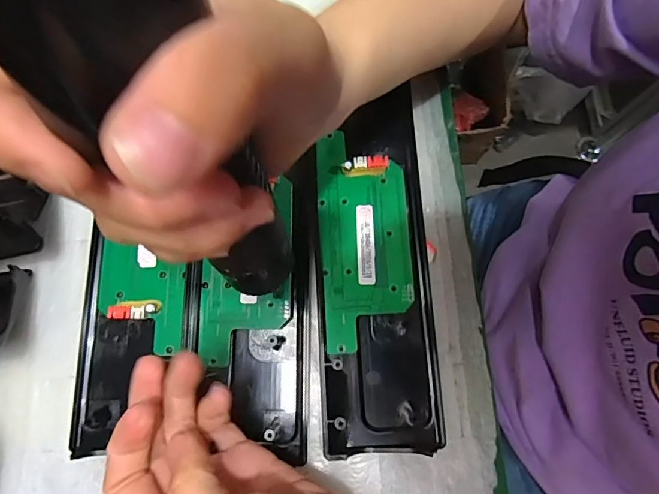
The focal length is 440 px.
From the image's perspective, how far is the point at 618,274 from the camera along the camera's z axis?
0.25 meters

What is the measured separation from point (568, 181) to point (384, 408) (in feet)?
0.93

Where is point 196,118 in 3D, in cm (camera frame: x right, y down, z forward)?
(-2.4, -2.4, 8.1)

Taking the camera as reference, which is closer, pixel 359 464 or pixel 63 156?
pixel 63 156

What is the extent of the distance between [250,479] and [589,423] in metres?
0.23

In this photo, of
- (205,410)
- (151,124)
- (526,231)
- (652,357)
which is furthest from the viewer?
(526,231)

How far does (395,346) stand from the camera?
0.26 meters

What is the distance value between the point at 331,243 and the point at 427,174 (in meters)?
0.08

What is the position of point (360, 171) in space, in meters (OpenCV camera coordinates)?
(0.020, -0.047, 0.275)

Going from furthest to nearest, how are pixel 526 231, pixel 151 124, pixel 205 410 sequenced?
pixel 526 231, pixel 205 410, pixel 151 124

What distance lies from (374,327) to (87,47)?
0.710 ft

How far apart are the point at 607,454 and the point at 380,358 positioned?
0.16 metres

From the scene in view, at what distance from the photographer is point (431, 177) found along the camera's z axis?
0.29m

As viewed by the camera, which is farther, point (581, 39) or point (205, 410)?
point (581, 39)

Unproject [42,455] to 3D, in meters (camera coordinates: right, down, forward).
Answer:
(-0.169, 0.122, 0.259)

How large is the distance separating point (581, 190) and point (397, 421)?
184mm

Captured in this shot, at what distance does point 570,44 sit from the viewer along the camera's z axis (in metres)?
0.26

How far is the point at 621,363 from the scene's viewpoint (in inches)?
10.21

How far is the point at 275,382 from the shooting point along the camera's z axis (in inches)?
10.34

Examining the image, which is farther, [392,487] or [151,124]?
[392,487]

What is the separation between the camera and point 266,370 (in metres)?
0.27

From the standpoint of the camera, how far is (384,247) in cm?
26.8

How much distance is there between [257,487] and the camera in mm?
202
